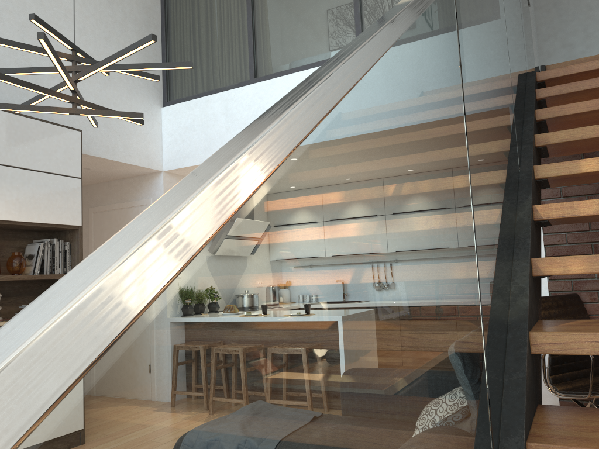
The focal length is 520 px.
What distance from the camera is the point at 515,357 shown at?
113 cm

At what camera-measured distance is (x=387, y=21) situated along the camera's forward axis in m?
0.57

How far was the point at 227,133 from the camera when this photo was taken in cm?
517

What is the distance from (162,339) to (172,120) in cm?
558

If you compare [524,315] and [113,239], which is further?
[524,315]

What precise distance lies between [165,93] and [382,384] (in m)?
5.62

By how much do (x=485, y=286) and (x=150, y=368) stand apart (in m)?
0.88

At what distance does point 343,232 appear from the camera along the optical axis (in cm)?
41

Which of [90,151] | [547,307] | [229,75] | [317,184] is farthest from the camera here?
[229,75]

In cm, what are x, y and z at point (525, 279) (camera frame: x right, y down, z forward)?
(59, 14, 135)

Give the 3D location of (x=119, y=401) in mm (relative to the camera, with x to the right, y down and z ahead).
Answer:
(-71, 70, 204)

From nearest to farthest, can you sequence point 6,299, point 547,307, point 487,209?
point 487,209, point 547,307, point 6,299

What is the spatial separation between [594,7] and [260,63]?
5305 mm

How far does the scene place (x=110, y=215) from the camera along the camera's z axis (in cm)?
588

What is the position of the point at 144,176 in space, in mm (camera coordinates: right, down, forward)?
(-1697, -521, 5669)

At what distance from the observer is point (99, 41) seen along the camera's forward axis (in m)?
4.93

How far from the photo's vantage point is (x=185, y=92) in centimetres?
553

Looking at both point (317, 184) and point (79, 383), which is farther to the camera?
point (317, 184)

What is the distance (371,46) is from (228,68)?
5041 millimetres

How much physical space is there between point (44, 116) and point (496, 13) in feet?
12.6

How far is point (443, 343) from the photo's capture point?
0.67 metres

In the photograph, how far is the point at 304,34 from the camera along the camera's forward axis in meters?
4.88

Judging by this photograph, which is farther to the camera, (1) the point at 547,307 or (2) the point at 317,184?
(1) the point at 547,307
